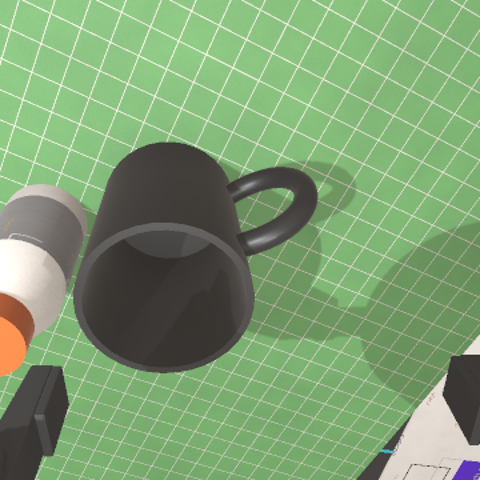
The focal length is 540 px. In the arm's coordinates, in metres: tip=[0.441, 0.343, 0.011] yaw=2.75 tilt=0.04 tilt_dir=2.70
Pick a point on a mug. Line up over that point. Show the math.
Mug: pixel (174, 274)
Going straight down, the gripper lands at: (234, 257)
Error right in the picture: about -0.025 m
Error up in the picture: about -0.049 m
Picture right, in the arm's axes = (cos(yaw), sin(yaw)) = (cos(2.75), sin(2.75)) = (-0.924, 0.382)
Picture up, in the arm's axes = (-sin(yaw), cos(yaw)) = (-0.382, -0.924)
Move = error right * picture right + error up * picture up = -0.025 * (-0.924, 0.382) + (-0.049) * (-0.382, -0.924) = (0.042, 0.036) m
Goal = tip + move = (0.441, 0.343) + (0.042, 0.036) = (0.483, 0.379) m
Length of the move = sqrt(0.042^2 + 0.036^2) = 0.055 m
Lined up already (within 0.02 m)? 0.055 >= 0.02, so no
